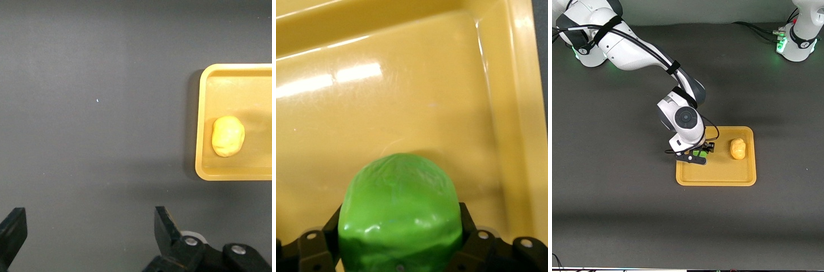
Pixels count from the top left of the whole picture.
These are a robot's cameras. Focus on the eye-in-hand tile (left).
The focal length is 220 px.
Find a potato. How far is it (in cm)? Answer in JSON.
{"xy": [228, 136], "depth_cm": 46.5}
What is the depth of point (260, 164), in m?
0.527
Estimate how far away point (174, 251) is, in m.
0.098
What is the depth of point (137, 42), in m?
0.488
